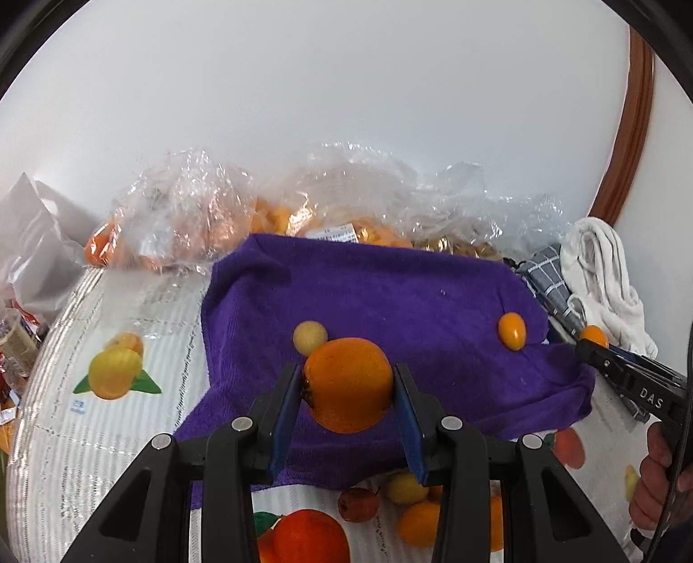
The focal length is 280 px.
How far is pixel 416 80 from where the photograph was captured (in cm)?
29.5

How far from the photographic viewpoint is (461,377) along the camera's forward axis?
0.214m

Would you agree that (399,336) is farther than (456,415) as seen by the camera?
Yes

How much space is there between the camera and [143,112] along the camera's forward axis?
248 mm

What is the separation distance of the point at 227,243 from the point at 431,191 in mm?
252

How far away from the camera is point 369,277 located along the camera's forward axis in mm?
298

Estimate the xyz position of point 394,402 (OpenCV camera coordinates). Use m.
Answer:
(0.019, 0.046, 0.098)

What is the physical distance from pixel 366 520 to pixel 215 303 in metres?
0.185

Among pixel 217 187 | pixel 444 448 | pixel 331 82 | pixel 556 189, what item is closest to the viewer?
pixel 444 448

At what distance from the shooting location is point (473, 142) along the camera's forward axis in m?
0.358

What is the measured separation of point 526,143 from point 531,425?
441mm

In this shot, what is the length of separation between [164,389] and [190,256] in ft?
0.446

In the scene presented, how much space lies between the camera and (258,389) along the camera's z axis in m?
0.152

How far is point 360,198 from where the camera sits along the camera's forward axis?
1.047ft

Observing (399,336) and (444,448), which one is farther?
(399,336)

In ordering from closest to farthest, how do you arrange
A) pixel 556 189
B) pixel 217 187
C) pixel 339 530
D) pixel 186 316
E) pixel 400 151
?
1. pixel 339 530
2. pixel 186 316
3. pixel 217 187
4. pixel 400 151
5. pixel 556 189

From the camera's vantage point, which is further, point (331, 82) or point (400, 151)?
point (400, 151)

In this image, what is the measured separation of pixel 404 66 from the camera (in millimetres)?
281

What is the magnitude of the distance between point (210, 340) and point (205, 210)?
0.143 meters

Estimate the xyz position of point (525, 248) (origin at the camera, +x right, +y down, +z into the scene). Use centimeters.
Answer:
(30.2, -6.1, 39.7)

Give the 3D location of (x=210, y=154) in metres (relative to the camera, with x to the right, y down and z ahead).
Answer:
(-0.182, -0.176, 0.315)

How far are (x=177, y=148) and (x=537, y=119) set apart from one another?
57.1cm

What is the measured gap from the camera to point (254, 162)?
0.330 m
